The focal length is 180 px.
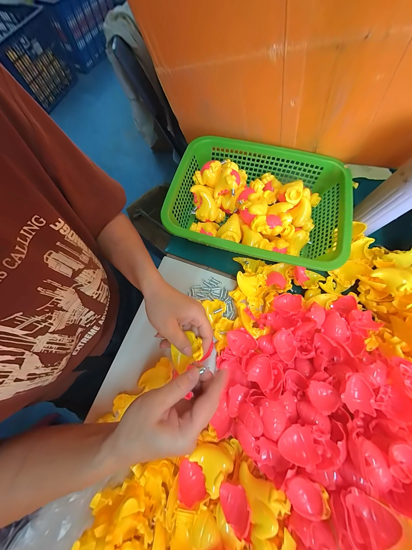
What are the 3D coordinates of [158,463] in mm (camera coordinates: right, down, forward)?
(-71, 280, 265)

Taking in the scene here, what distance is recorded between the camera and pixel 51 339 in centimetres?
23.2

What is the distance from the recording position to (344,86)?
311mm

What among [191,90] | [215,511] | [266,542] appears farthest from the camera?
[191,90]

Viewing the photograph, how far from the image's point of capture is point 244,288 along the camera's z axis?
36.4 cm

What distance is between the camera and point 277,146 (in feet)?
1.275

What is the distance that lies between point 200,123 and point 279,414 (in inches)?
23.88

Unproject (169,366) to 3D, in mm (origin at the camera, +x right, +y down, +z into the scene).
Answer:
(-65, 161, 314)

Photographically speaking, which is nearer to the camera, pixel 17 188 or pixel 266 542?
pixel 17 188

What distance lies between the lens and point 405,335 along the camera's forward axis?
29.3cm

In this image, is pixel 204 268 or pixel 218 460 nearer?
pixel 218 460

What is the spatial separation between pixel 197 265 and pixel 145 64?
0.781 meters

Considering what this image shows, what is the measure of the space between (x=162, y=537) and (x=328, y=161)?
2.246 feet

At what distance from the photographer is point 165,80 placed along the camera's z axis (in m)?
0.379

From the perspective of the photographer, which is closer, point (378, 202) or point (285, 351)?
point (285, 351)

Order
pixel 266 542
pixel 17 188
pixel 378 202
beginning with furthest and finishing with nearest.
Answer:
pixel 378 202
pixel 266 542
pixel 17 188

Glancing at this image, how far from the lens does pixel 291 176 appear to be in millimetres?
428

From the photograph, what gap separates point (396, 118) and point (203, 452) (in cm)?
60.9

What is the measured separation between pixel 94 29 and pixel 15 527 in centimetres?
292.1

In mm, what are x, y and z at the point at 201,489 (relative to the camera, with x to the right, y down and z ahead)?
(-7, 297, 247)

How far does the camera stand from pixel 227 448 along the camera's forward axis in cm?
27.8

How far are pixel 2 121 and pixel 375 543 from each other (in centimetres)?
51.8

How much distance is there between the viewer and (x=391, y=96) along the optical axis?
279mm
